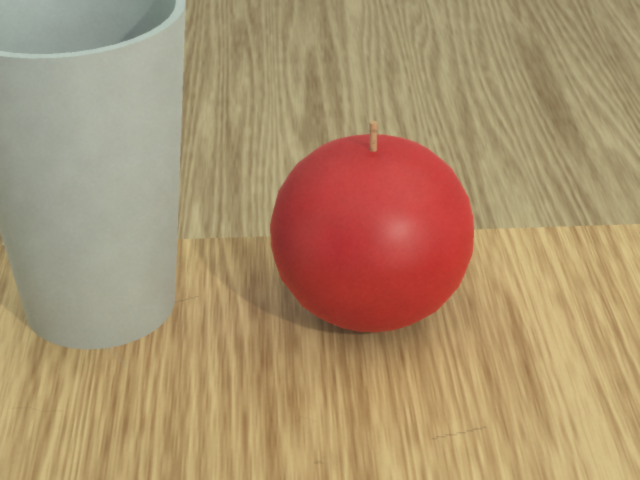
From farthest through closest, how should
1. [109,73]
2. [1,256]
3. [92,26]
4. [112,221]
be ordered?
[1,256]
[92,26]
[112,221]
[109,73]

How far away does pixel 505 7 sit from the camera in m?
2.774

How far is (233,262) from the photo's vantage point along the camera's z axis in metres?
0.479

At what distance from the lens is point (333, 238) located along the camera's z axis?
40.4 cm

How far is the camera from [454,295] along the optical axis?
0.460m

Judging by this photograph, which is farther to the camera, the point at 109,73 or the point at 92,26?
the point at 92,26

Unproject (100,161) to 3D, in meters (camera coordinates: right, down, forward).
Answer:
(-0.067, -0.024, 0.389)

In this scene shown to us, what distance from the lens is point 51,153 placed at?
0.384 m

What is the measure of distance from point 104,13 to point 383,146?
10.6cm

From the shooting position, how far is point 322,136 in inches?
89.81

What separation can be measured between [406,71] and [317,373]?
2.124 m

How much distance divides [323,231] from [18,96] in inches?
4.08

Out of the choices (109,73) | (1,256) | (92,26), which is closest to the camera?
(109,73)

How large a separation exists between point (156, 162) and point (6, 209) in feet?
0.168

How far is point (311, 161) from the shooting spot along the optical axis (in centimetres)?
42.3

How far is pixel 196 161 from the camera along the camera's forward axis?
2208mm

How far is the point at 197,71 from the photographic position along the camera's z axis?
2.515 m

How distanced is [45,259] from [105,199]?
0.032 m

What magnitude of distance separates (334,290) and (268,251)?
80mm

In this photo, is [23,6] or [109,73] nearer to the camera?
[109,73]

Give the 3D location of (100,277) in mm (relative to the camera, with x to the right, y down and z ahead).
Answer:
(-72, 12, 416)

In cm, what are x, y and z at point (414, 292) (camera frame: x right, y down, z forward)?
(3.1, 1.7, 41.0)
